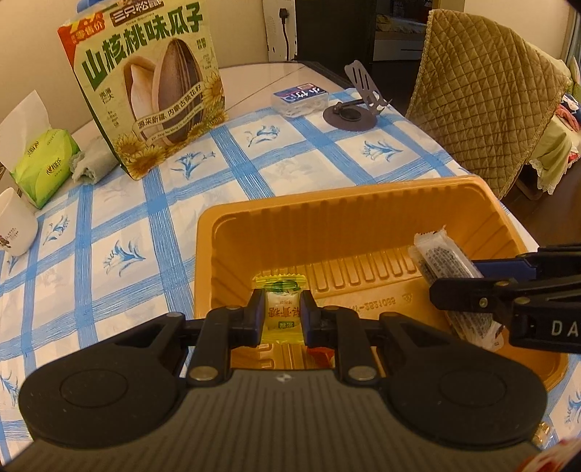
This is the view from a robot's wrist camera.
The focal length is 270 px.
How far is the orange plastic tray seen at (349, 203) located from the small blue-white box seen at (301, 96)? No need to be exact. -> 26 cm
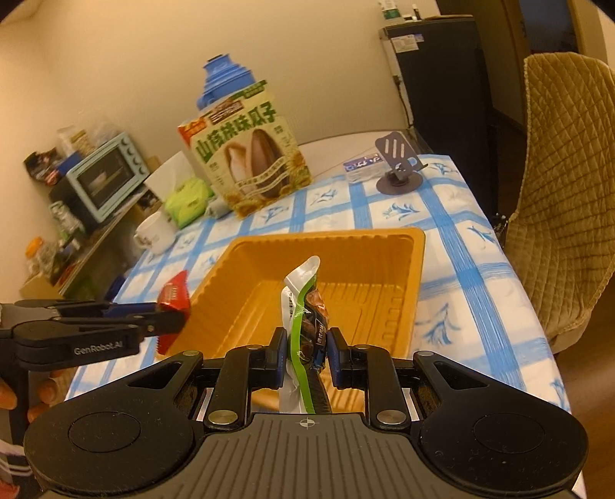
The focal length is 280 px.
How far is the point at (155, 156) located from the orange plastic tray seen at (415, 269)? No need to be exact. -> 149 cm
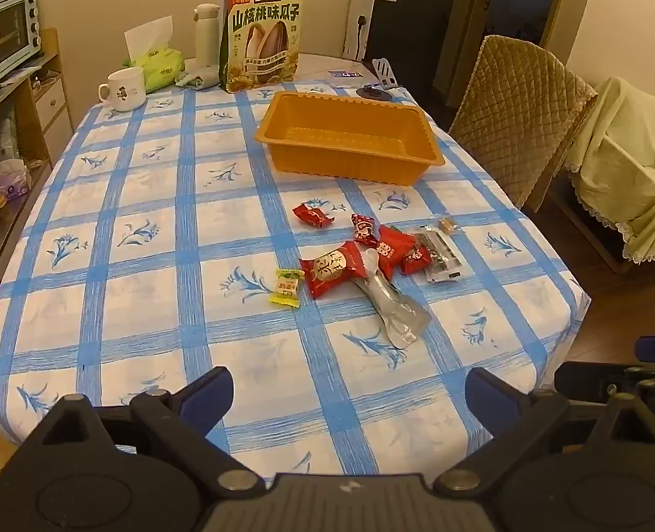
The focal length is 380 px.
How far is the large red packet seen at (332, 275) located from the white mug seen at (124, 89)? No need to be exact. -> 65 cm
